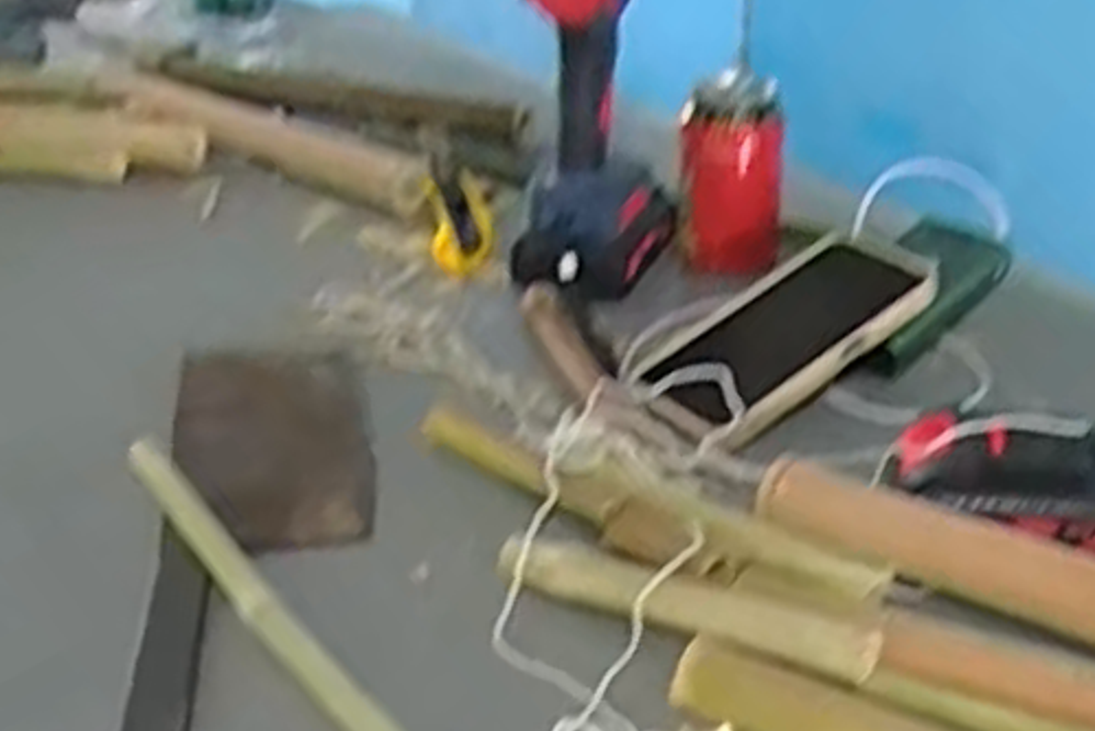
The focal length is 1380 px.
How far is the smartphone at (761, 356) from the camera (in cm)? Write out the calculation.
Edge pixels: (666, 420), (925, 259)
Physical span across the line of sight ~ 16.6 cm
Span in the image = sqrt((925 - 666)**2 + (420 - 259)**2) = 305 px
Depth = focal length * physical span / span in the image = 1380 * 16.6 / 305 = 75.1 cm
